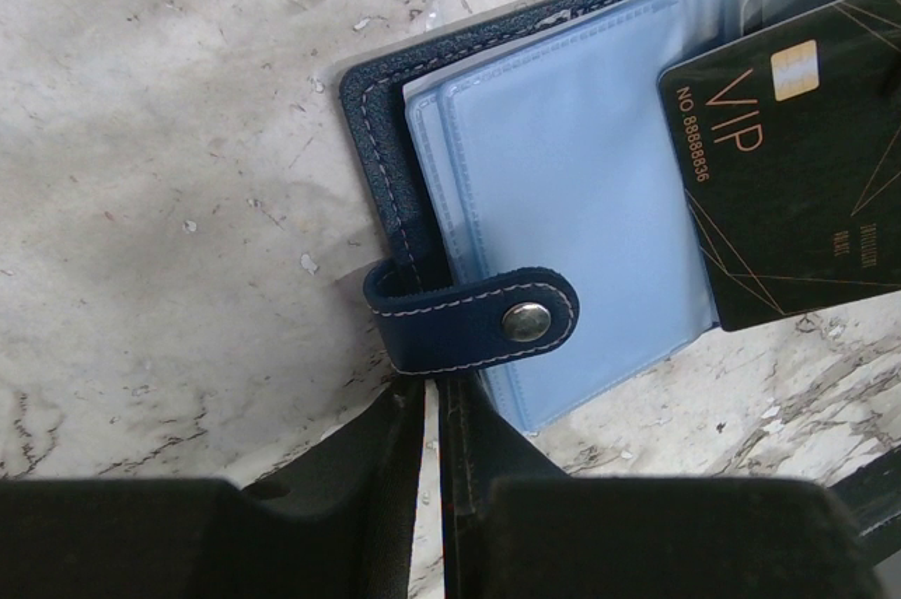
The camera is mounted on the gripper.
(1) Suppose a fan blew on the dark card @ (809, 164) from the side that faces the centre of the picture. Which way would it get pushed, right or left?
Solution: right
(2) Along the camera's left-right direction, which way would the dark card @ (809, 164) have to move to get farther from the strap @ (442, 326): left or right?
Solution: right
